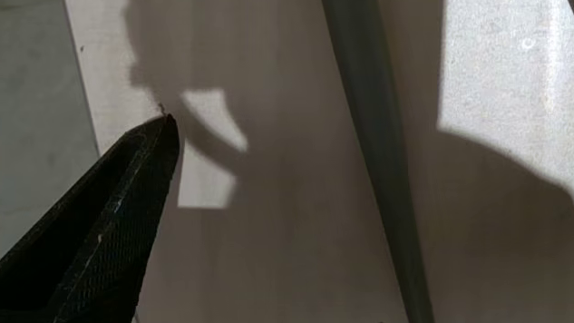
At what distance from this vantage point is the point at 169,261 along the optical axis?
15.0cm

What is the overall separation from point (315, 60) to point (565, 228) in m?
0.07

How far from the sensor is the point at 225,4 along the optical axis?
0.13 meters

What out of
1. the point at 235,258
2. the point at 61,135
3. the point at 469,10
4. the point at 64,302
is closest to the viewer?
the point at 64,302

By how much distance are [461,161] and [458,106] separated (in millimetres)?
13

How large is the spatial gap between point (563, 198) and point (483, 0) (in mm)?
49

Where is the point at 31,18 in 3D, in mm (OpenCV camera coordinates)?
(-341, -192, 835)

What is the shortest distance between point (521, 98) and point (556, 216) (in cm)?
3.0

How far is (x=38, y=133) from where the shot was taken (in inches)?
34.77

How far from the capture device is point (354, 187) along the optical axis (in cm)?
13.8

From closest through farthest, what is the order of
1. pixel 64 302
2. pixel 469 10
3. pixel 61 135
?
pixel 64 302 < pixel 469 10 < pixel 61 135

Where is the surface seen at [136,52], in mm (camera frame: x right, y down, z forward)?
(-33, -25, 137)

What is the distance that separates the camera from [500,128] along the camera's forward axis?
0.13 metres

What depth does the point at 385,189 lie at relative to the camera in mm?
135

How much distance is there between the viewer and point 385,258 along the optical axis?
0.14 metres

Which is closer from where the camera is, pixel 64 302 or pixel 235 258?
pixel 64 302

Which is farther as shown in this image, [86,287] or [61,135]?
[61,135]

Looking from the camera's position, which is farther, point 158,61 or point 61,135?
point 61,135

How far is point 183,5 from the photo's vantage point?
133 millimetres

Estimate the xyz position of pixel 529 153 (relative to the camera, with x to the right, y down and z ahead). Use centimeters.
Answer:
(5.5, -0.2, 12.9)

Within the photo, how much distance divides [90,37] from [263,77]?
0.04 metres

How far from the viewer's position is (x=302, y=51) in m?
0.13

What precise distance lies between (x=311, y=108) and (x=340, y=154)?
0.041 feet
